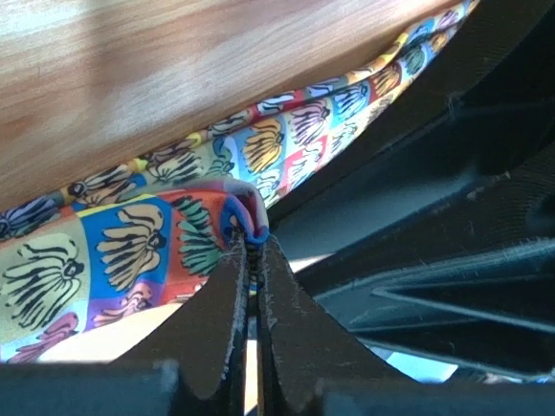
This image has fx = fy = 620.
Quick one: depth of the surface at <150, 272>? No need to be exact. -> Approximately 14 cm.
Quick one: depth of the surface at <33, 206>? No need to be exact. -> Approximately 15 cm.
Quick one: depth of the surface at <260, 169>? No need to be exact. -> Approximately 20 cm.
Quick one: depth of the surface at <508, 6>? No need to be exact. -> Approximately 13 cm.
